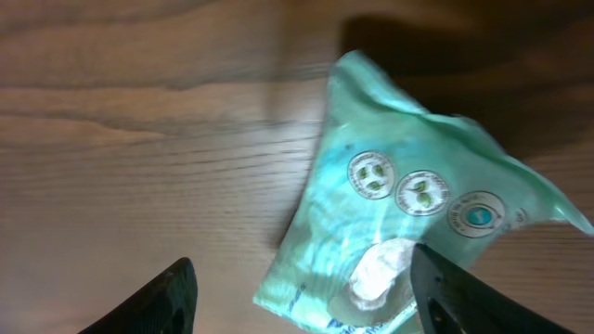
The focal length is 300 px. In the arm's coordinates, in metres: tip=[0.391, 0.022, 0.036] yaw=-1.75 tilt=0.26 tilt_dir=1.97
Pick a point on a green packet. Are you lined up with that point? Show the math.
Green packet: at (418, 181)
Where the gripper would land: (317, 188)
Offset right in the image ~ 0.035 m
Offset up in the image ~ 0.026 m
Image right, in the arm's axes = (cos(yaw), sin(yaw)) = (cos(-1.75), sin(-1.75)) = (-0.178, -0.984)
Image up, in the arm's axes = (-sin(yaw), cos(yaw)) = (0.984, -0.178)
Move = offset right * image right + offset up * image up = 0.035 * (-0.178, -0.984) + 0.026 * (0.984, -0.178) = (0.019, -0.039) m
Target = tip + move = (0.391, 0.022) + (0.019, -0.039) = (0.410, -0.017) m
Length of the move = sqrt(0.019**2 + (-0.039)**2) = 0.043 m
Lined up (within 0.02 m)? 0.043 >= 0.02, so no
